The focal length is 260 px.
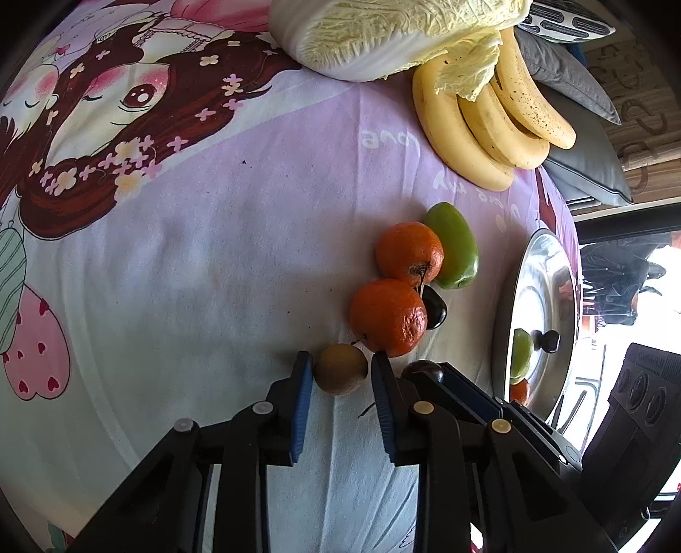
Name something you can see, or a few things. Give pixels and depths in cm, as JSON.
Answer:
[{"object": "small brown-yellow fruit", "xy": [341, 368], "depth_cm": 11.9}, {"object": "cartoon-print cloth", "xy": [192, 255], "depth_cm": 10.6}]

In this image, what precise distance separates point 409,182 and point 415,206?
0.70 inches

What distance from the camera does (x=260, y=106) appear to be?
11.9 centimetres

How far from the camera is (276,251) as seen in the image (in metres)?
0.123

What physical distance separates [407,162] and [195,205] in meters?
0.139

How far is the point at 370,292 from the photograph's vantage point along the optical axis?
5.00 inches

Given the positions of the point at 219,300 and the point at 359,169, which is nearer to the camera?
the point at 219,300

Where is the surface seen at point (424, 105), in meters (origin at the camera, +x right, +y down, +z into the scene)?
(0.062, -0.136, 0.147)

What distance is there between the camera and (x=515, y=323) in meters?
0.224

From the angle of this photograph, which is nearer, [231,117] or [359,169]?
[231,117]

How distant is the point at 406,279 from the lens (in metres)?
0.134

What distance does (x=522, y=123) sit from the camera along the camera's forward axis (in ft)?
0.503

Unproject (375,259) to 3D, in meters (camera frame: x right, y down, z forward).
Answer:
(0.021, -0.019, 0.147)

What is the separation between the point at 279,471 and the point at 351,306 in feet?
0.328

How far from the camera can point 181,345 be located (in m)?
0.101

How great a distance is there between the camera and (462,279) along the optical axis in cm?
15.2

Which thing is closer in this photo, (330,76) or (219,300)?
(219,300)

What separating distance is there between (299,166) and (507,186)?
22.0 cm
